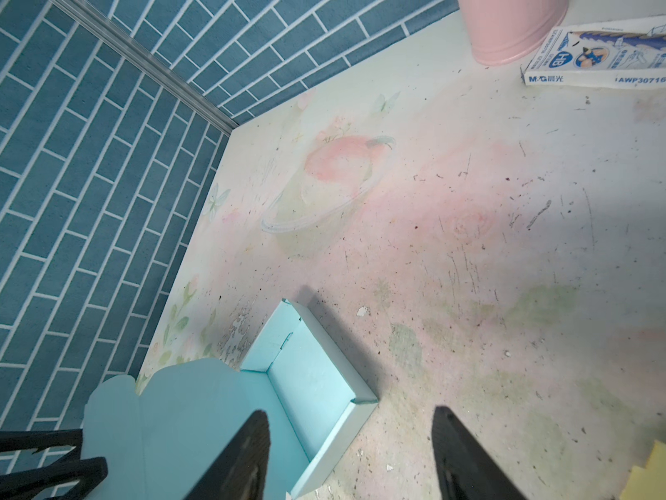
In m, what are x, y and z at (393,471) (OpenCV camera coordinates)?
(0.052, 0.179, 0.234)

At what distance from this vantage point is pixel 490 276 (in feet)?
0.790

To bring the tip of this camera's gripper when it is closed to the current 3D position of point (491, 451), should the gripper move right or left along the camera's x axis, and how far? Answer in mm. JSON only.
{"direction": "right", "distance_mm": 114}

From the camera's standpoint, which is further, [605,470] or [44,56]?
[44,56]

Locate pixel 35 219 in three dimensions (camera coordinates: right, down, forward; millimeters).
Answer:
(-578, -54, 580)

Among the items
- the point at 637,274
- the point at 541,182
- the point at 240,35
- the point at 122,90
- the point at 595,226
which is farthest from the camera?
the point at 122,90

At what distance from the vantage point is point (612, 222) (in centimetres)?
20.0

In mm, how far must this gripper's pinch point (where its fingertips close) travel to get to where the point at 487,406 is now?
174

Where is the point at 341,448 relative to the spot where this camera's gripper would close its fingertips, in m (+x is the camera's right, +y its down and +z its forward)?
(0.005, 0.122, 0.167)

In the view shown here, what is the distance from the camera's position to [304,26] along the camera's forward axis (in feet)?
1.709

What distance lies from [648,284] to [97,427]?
430 millimetres

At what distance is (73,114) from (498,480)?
2.828ft

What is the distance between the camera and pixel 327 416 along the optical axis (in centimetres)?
29.4

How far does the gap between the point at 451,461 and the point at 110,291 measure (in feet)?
2.615

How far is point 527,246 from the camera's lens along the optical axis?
0.231 m

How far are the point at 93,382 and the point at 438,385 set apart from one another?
0.757 metres

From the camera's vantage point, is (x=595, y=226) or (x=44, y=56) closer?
(x=595, y=226)

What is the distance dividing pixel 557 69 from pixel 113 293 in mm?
853

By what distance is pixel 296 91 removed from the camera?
666mm

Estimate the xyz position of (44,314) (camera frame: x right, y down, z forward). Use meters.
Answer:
(-0.573, 0.121, 0.585)

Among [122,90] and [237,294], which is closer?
[237,294]

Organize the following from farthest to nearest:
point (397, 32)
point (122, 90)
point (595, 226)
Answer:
point (122, 90) → point (397, 32) → point (595, 226)

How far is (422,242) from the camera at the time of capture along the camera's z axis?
29.6 cm

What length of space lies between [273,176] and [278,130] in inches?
4.91

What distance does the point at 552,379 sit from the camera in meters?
0.189

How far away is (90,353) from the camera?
0.634m

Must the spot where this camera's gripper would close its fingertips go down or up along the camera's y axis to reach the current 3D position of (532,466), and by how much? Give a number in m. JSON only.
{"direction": "down", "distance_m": 0.083}
